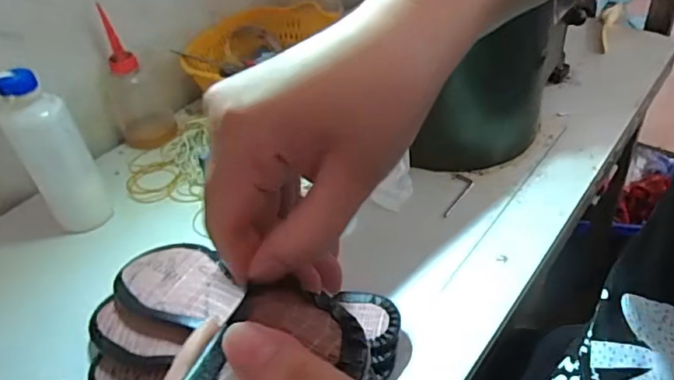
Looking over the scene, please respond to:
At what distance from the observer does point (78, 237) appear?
0.589 meters

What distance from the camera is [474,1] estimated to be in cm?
22.4

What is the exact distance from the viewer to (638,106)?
26.38 inches

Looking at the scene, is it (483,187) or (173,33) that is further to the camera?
(173,33)

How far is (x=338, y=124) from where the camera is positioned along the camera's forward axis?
0.200 meters

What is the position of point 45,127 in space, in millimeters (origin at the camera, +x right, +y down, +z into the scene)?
(-266, -57, 528)

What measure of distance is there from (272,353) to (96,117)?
0.594 meters

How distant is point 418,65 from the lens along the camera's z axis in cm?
21.0

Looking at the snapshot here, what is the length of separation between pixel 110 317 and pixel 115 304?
0.011 metres

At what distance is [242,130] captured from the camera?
192 mm

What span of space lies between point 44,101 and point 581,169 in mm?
554

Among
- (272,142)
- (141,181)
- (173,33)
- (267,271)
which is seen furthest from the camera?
(173,33)

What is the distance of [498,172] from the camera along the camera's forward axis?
60.8 cm

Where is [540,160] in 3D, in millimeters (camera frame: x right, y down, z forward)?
(241, -35, 616)

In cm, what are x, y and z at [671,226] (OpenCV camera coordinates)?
(15.4, 1.7, 23.4)

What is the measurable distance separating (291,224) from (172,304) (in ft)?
0.864

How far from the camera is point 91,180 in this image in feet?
1.906

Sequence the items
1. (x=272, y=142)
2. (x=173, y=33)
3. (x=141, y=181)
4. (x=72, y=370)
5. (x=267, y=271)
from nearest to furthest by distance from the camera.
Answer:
1. (x=272, y=142)
2. (x=267, y=271)
3. (x=72, y=370)
4. (x=141, y=181)
5. (x=173, y=33)

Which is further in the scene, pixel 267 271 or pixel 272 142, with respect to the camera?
pixel 267 271

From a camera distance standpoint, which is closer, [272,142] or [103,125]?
[272,142]

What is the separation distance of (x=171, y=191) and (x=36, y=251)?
141 millimetres

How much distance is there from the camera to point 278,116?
19.2cm

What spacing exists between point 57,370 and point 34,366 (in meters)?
0.021
